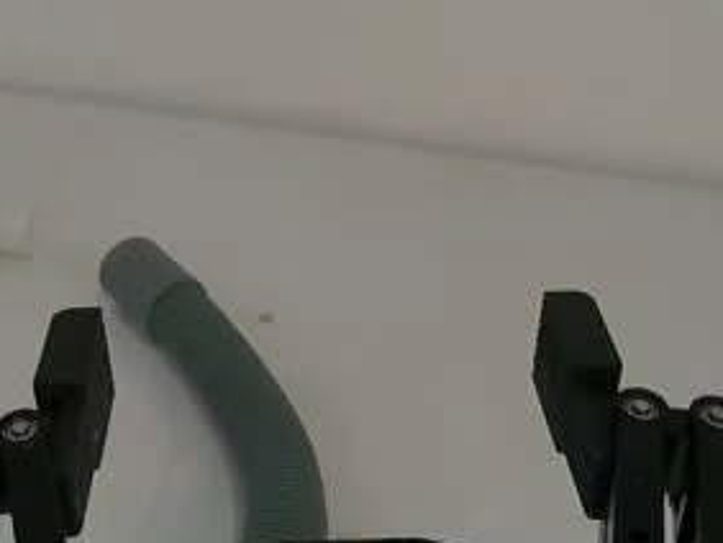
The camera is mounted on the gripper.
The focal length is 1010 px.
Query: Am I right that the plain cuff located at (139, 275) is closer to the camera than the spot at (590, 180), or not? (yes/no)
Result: yes
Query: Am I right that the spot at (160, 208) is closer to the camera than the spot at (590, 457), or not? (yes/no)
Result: no
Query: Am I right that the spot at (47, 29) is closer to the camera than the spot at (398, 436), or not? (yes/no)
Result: no
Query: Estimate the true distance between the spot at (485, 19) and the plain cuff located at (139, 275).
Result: 199 millimetres
